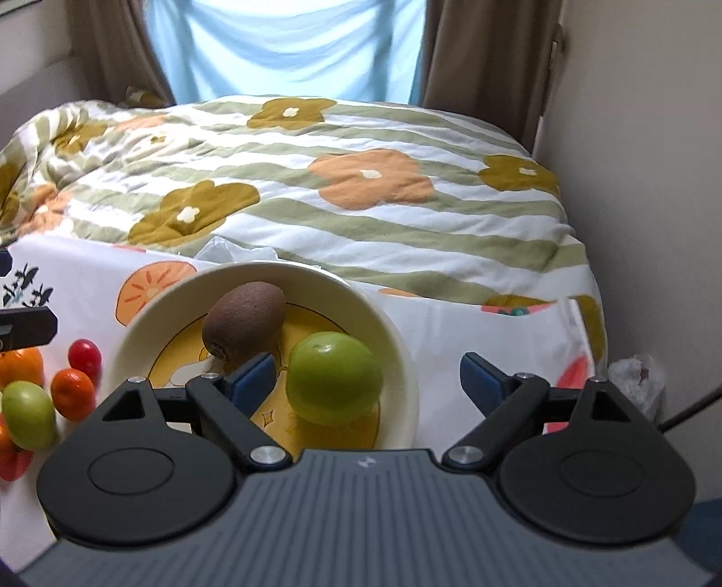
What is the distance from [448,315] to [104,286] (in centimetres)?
32.6

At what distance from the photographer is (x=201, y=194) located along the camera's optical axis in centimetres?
68.1

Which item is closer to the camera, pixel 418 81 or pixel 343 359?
pixel 343 359

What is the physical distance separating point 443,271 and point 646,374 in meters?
0.498

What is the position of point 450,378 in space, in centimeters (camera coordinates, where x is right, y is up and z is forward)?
(6.0, -7.0, 22.7)

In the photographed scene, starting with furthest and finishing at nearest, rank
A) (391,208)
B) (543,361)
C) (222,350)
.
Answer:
(391,208), (543,361), (222,350)

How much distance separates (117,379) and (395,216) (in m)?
0.569

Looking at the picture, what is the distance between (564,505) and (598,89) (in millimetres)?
1095

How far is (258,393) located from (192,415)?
3.5 cm

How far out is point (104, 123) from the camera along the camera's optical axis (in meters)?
0.932

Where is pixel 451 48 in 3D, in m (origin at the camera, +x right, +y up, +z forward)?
(0.315, 0.853, 1.001)

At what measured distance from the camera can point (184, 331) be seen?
0.227 m

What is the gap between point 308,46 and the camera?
1.186 metres

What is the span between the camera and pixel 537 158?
1145 mm

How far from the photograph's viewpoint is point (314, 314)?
24.7 centimetres

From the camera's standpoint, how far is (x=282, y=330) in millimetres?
237

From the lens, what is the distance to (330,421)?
0.168 meters

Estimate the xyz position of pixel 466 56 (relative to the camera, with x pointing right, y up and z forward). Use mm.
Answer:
(376, 831, 1017)

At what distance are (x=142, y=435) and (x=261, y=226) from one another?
0.580m

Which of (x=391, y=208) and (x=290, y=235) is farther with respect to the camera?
(x=391, y=208)

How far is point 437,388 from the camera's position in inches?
8.73

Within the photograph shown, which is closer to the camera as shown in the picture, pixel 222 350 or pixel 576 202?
pixel 222 350

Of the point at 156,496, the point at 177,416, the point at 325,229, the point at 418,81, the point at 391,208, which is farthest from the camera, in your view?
the point at 418,81
